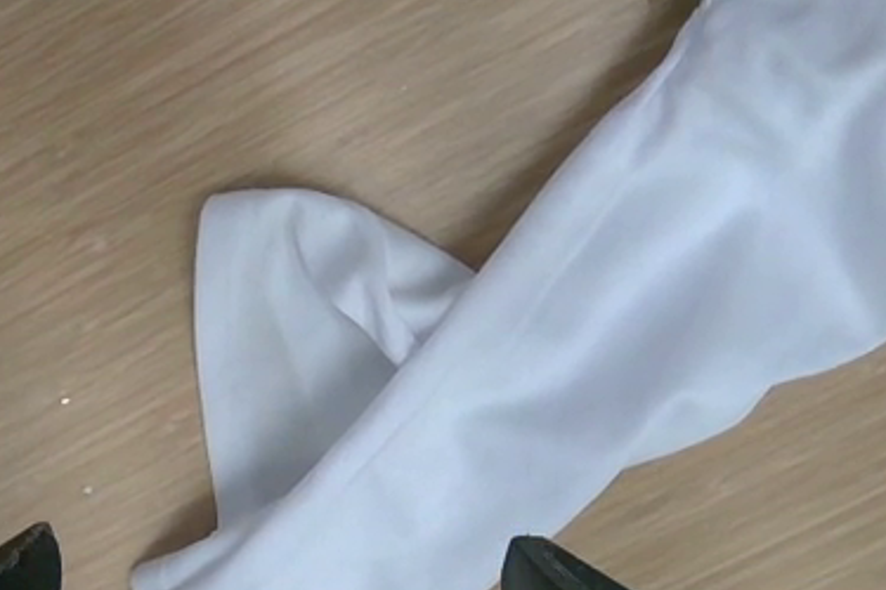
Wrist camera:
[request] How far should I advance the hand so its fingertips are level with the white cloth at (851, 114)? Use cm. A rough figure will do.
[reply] roughly 20 cm
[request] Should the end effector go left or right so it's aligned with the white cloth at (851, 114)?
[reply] right
